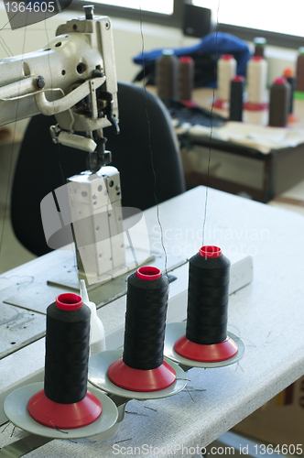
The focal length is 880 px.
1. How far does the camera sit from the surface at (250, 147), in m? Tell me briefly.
Estimated at 2.71 meters.
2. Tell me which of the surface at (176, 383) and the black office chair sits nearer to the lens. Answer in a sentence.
I'd say the surface at (176, 383).
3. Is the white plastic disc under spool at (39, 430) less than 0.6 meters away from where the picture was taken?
no
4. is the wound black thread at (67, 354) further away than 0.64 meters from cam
yes
